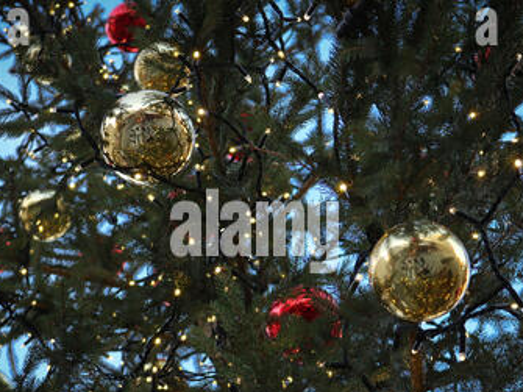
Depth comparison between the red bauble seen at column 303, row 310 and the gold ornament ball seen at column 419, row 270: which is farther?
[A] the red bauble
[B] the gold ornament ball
A

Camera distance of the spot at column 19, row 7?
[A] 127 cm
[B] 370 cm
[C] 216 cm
C

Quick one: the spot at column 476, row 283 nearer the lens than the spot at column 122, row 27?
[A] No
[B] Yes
B

